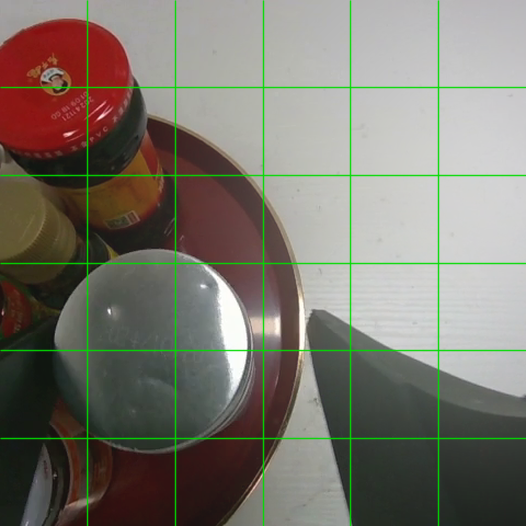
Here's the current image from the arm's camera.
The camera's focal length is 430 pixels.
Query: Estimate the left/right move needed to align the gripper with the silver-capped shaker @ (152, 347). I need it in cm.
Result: 0.8 left
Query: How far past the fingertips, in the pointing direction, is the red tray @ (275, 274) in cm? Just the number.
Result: 9.0
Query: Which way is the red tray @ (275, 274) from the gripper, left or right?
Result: right
